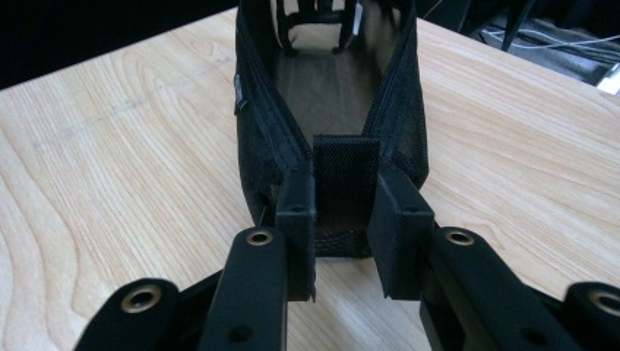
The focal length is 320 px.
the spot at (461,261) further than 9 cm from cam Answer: No.
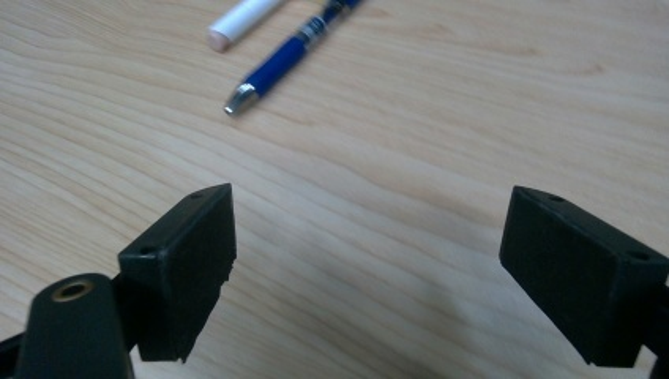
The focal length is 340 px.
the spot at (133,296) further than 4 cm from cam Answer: Yes.
